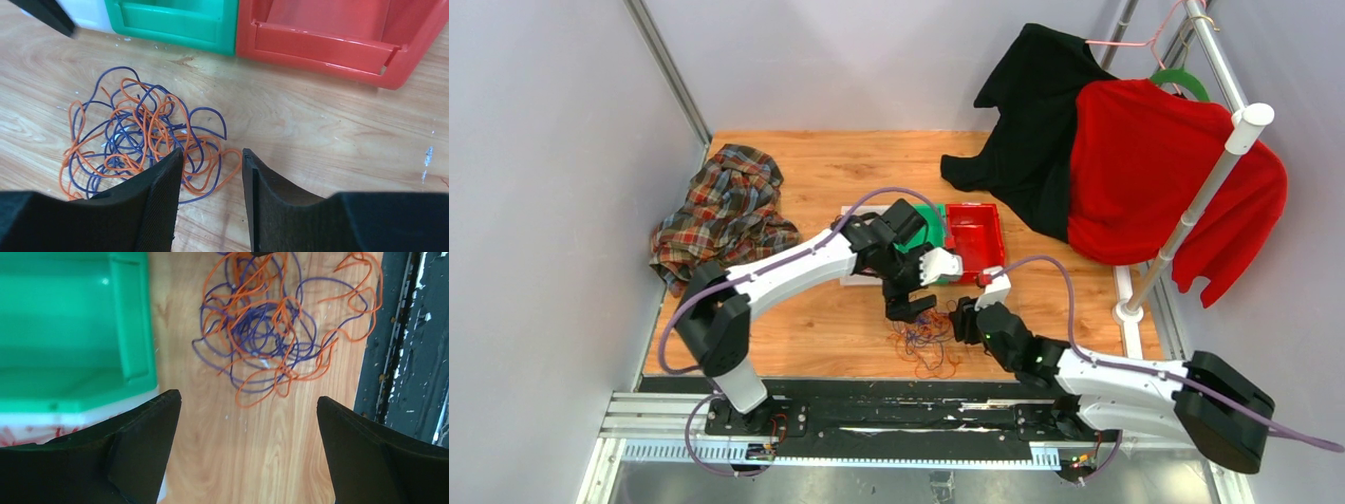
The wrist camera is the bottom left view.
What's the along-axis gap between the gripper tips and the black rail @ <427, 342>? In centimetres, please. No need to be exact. 11cm
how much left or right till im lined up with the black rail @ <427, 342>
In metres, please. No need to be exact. right by 0.19m
